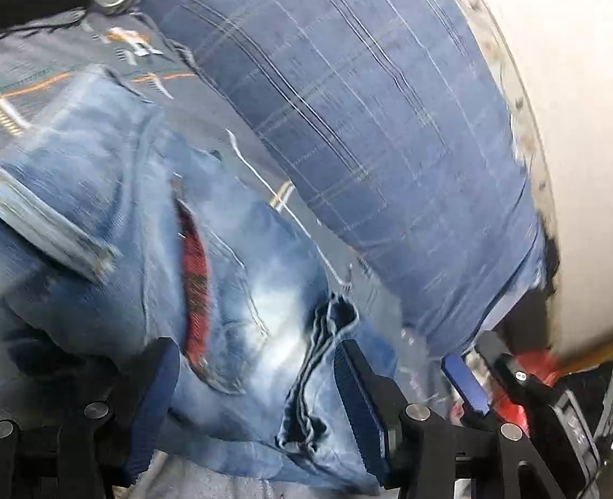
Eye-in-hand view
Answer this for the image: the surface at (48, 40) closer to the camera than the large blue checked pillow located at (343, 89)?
yes
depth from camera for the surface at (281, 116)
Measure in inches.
It's roughly 19.2 inches from the lens.
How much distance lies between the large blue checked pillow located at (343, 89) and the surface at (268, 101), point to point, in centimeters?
The distance is about 11.9 centimeters.
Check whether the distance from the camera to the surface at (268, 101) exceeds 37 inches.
no
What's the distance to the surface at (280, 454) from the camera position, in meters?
Maybe 0.220 meters.
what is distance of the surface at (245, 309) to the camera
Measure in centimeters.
That's 23.9 centimeters.
